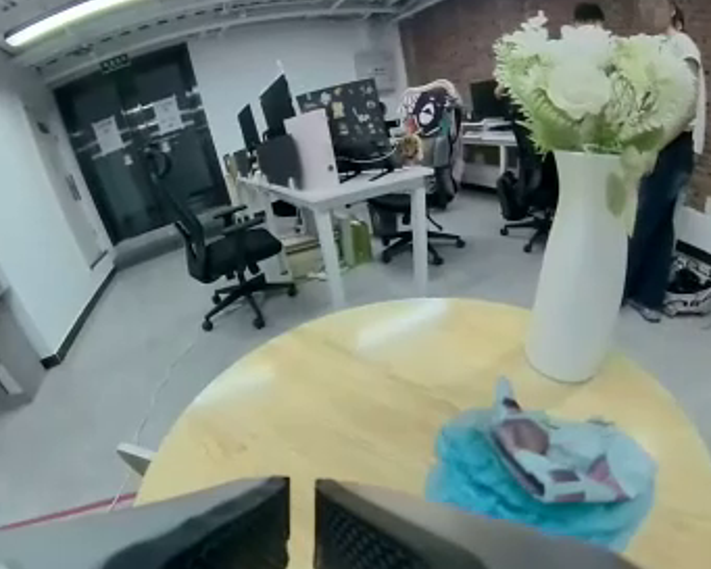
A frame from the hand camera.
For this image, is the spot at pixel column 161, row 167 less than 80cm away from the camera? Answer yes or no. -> no
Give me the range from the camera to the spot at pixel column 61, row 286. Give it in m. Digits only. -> 2.017
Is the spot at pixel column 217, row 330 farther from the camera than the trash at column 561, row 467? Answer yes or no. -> yes
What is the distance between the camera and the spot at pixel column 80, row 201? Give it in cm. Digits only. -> 294.5
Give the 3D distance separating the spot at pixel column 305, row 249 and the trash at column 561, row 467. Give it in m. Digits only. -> 2.220
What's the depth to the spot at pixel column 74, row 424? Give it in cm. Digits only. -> 115.7
